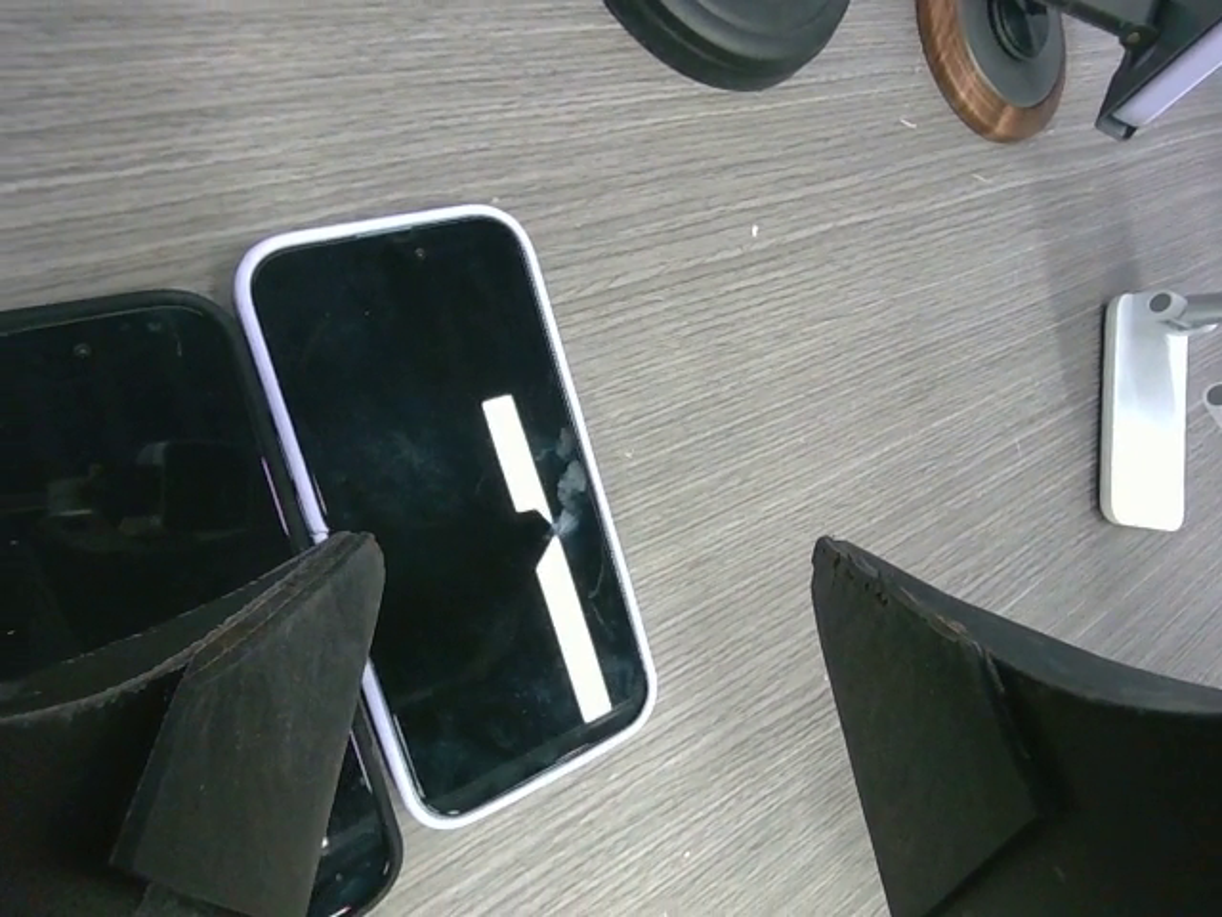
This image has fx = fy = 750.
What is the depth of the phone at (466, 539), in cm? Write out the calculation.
Physical size ≈ 14.9 cm
Edges: (367, 222), (543, 783)
Size in the image = √((543 - 367)² + (783 - 222)²) = 588 px
Depth = focal length × physical size / size in the image = 750 × 14.9 / 588 = 19.0 cm
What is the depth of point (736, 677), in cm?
24.3
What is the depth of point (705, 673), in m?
0.237
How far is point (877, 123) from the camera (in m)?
0.282
